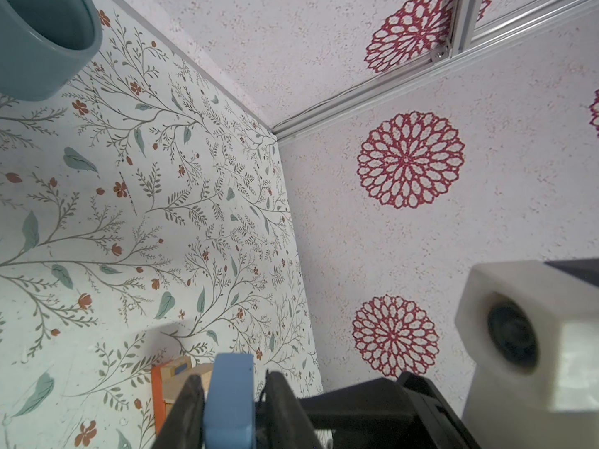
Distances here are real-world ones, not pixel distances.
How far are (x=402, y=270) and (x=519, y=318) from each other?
63.0cm

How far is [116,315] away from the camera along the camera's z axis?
227 mm

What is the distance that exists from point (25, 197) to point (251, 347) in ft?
1.133

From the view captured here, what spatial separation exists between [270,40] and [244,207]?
290mm

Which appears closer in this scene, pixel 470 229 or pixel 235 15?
pixel 235 15

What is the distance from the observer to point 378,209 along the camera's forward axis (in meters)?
0.727

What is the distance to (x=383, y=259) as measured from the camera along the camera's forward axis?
0.716 meters

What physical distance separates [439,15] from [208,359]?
69.4 cm

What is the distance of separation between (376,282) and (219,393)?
0.667 metres

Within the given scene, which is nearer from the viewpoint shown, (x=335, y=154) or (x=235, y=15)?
(x=235, y=15)

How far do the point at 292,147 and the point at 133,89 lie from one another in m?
0.534

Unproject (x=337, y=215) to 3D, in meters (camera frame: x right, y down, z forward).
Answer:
(0.089, -0.022, 0.755)

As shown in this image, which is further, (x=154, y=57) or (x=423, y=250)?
(x=423, y=250)

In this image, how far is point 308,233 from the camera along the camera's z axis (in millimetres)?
777

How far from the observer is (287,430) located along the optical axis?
0.066m

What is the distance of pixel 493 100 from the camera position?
2.221ft

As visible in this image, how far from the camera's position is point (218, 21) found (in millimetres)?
443

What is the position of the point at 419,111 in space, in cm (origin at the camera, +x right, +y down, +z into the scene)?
(26.2, -24.2, 71.6)

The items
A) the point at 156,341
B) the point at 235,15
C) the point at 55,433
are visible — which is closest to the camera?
the point at 55,433

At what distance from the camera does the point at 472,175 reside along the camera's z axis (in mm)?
678

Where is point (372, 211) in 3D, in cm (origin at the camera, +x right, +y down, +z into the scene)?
(16.6, -2.9, 73.1)

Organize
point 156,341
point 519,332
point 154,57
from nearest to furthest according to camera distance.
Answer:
point 519,332, point 156,341, point 154,57

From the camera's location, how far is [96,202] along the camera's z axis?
23.0 centimetres
